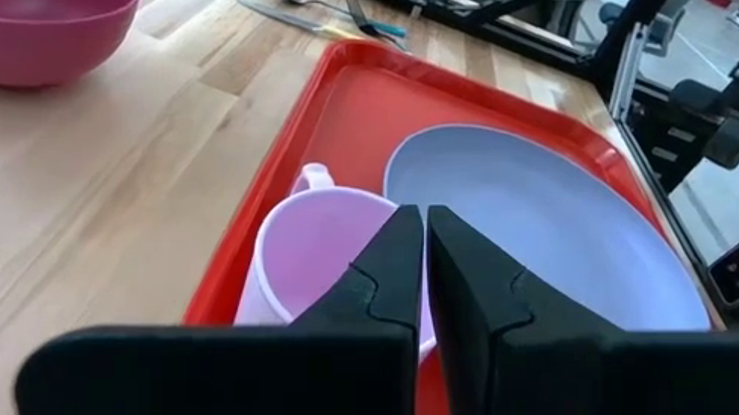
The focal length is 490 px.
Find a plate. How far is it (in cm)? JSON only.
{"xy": [550, 212], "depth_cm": 43.5}
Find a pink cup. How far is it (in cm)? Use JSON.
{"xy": [317, 230], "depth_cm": 23.7}
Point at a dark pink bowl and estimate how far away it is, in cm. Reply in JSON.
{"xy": [18, 23], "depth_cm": 27.4}
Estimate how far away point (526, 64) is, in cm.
75.1
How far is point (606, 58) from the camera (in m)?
0.759
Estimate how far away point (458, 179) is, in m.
0.420
